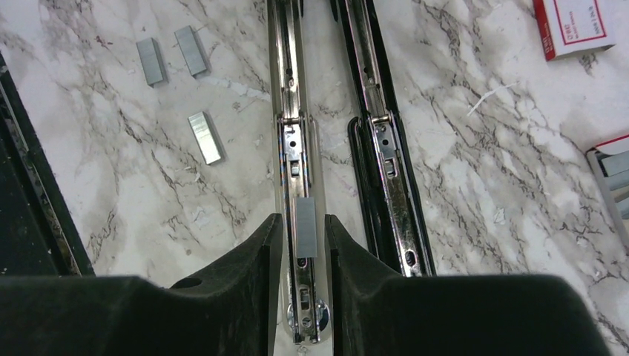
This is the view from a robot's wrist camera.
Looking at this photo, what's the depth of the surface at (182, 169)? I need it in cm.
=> 23.1 centimetres
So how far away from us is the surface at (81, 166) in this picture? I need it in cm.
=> 23.6 centimetres
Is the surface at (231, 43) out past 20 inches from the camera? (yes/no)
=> no
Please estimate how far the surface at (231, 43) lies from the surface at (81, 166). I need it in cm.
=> 14.4 centimetres
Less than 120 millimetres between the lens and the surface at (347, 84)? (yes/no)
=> no
